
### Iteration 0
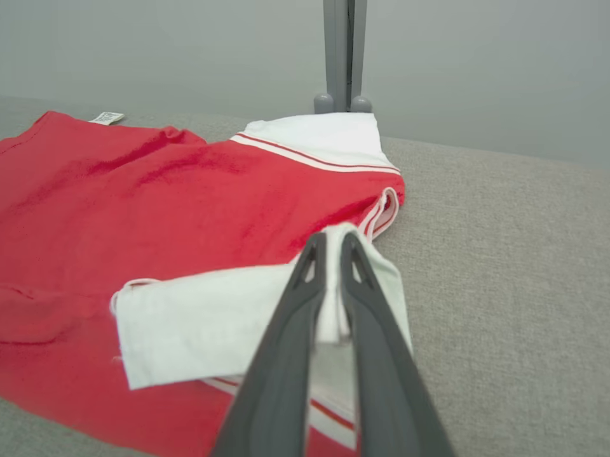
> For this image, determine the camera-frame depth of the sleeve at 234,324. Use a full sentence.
The estimated depth of the sleeve at 234,324 from the camera is 4.6 in.
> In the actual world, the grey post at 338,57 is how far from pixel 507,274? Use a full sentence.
The distance of the grey post at 338,57 from pixel 507,274 is about 18.1 in.
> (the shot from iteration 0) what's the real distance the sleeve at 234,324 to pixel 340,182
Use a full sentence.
A straight line from the sleeve at 234,324 to pixel 340,182 would be 6.0 in long.
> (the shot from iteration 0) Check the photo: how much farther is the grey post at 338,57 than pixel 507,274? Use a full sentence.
The grey post at 338,57 is more remote from the camera than pixel 507,274 by 12.6 in.

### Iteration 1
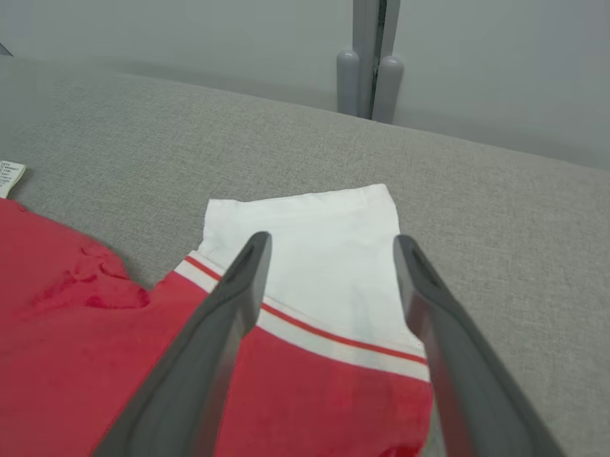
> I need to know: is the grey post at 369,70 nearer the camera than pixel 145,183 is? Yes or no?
no
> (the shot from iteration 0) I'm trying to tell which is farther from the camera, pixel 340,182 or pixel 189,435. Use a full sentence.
In terms of distance to the camera, between pixel 340,182 and pixel 189,435 the larger belongs to pixel 340,182.

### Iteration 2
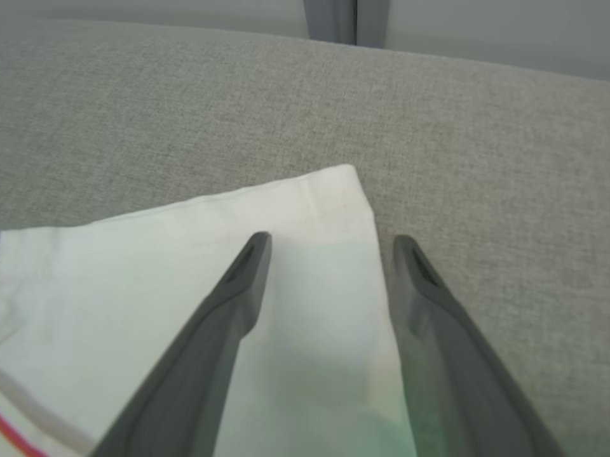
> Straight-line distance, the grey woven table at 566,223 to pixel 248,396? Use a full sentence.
As the crow flies, the grey woven table at 566,223 to pixel 248,396 is 4.8 in.
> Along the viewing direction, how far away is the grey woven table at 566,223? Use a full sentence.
The distance between the lens and the grey woven table at 566,223 is 3.9 in.
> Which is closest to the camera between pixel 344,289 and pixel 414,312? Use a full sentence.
Checking pixel 344,289 against pixel 414,312, the one with less depth is pixel 414,312.
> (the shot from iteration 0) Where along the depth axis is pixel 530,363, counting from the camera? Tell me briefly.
The range from the camera to pixel 530,363 is 6.4 in.
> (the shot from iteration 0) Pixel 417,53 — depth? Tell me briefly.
The camera sees pixel 417,53 at a depth of 18.4 in.
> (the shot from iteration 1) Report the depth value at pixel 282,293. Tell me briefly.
Measured from the camera, pixel 282,293 is 7.7 in away.
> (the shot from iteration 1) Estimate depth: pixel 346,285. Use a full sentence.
Judging by eye, pixel 346,285 is 7.7 in from the camera.
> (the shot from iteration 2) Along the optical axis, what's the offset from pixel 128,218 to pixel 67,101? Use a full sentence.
With pixel 128,218 set to zero depth, pixel 67,101 sits at 1.2 in.
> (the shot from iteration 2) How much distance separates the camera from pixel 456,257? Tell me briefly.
The camera is separated from pixel 456,257 by 4.0 in.
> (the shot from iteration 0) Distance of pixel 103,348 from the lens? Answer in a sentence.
The distance between the camera and pixel 103,348 comes out to 7.4 in.
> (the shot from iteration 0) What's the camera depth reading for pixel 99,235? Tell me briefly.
Along the camera's viewing axis, pixel 99,235 is 9.3 in out.
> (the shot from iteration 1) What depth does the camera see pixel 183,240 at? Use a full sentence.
Relative to the camera, pixel 183,240 sits at a depth of 8.7 in.
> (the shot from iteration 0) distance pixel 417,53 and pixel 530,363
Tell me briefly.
As the crow flies, pixel 417,53 to pixel 530,363 is 18.4 in.
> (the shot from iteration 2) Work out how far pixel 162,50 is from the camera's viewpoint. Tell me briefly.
The photo places pixel 162,50 at a depth of 6.2 in.
